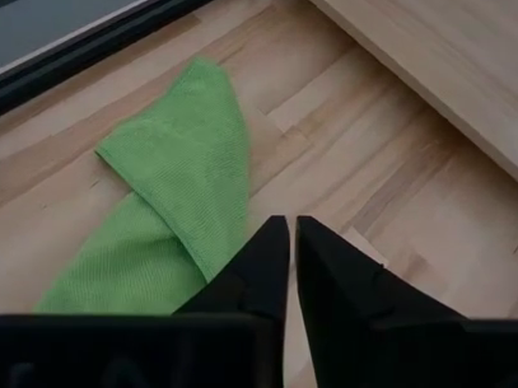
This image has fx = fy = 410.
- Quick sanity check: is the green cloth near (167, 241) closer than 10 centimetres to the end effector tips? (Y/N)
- N
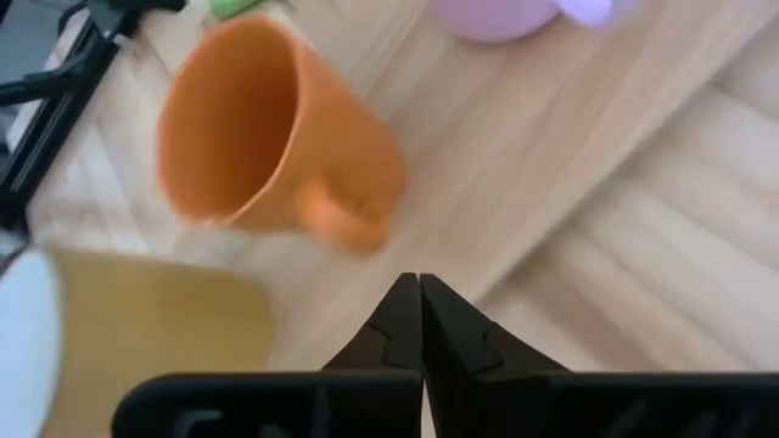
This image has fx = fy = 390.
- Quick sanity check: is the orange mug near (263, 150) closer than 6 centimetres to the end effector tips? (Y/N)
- N
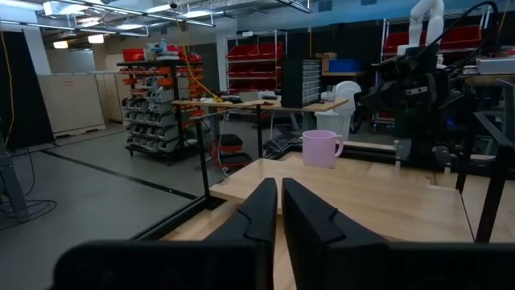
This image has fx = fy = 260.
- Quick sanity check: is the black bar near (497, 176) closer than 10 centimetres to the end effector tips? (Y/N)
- N
